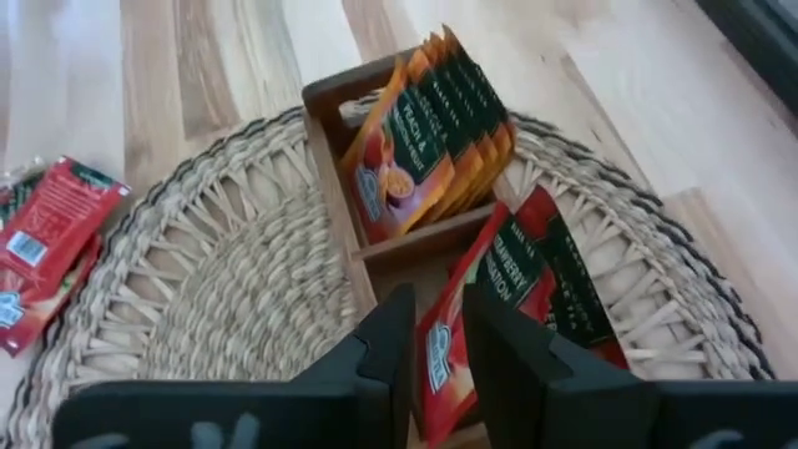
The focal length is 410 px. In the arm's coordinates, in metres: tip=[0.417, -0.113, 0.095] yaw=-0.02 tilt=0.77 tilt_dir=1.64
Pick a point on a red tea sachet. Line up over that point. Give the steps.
Red tea sachet: pixel (499, 281)
Going straight down, the gripper lands at: (439, 323)
Error right in the image ~ 0.021 m
Error up in the image ~ 0.012 m
Image right, in the arm's axes = (cos(yaw), sin(yaw)) = (cos(-0.02), sin(-0.02)) = (1.000, -0.020)
Image up, in the arm's axes = (-sin(yaw), cos(yaw)) = (0.020, 1.000)
Move = error right * image right + error up * image up = 0.021 * (1.000, -0.020) + 0.012 * (0.020, 1.000) = (0.021, 0.012) m
Goal = tip + move = (0.417, -0.113) + (0.021, 0.012) = (0.438, -0.101) m
Length of the move = sqrt(0.021**2 + 0.012**2) = 0.024 m
Lined up before the move (within 0.02 m)? 0.024 >= 0.02, so no
